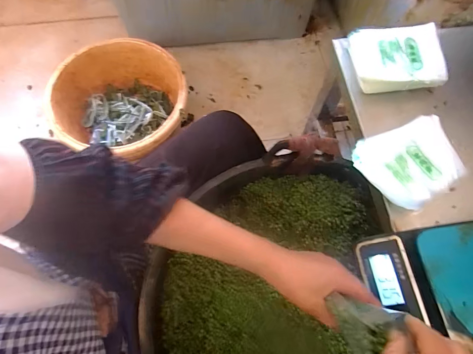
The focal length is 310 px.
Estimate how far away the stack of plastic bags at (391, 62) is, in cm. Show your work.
Edges: (352, 62), (442, 52)
Physical span ~ 15.9 cm
Apparent span = sqrt((442 - 352)**2 + (62 - 52)**2) = 91 px
Depth = focal length * physical span / apparent span = 310 * 15.9 / 91 = 54.2 cm
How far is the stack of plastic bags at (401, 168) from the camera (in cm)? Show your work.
Edges: (353, 165), (439, 120)
Physical span ~ 15.2 cm
Apparent span = sqrt((439 - 353)**2 + (165 - 120)**2) = 97 px
Depth = focal length * physical span / apparent span = 310 * 15.2 / 97 = 48.6 cm
